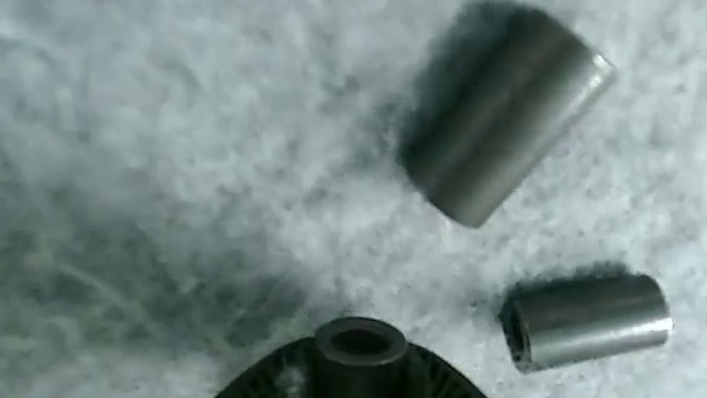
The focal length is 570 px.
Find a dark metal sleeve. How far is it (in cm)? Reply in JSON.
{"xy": [561, 324], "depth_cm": 12.6}
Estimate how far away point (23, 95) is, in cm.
8.7
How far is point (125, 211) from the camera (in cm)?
10.2
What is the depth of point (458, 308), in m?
0.13
